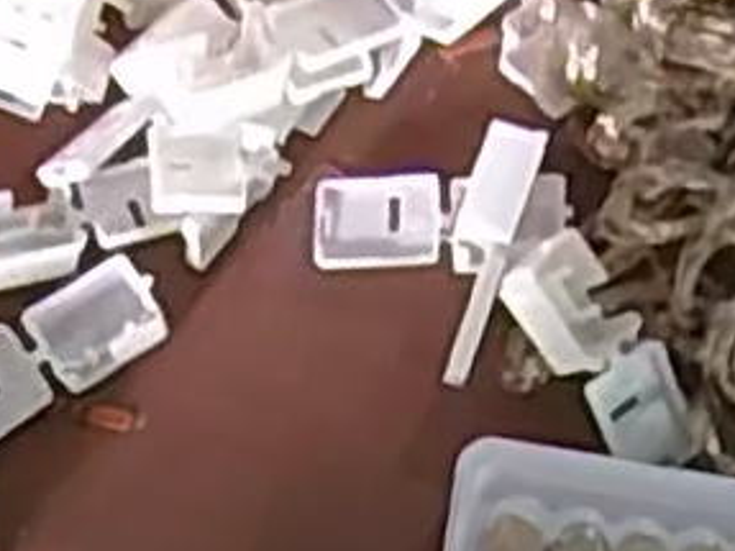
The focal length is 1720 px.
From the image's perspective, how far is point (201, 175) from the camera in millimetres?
366

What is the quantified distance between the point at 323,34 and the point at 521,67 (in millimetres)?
45

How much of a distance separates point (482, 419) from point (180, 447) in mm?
64

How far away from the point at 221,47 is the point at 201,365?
0.070 metres

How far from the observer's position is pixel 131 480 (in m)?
0.359

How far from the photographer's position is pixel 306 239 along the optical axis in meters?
0.378

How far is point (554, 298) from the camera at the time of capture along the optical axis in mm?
353

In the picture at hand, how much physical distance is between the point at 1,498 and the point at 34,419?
0.057ft

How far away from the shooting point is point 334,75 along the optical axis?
0.372m

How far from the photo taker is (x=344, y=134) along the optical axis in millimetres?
391

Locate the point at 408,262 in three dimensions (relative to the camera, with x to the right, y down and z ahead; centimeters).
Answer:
(0.9, -0.3, 37.2)

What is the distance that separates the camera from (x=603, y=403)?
0.349 meters

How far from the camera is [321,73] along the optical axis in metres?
0.371

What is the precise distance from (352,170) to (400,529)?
8.1cm

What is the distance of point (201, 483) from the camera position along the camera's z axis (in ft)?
1.179

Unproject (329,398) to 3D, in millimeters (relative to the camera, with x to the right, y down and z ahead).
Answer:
(-8, 26, 366)

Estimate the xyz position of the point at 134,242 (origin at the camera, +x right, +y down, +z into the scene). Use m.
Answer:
(-0.050, -0.007, 0.369)
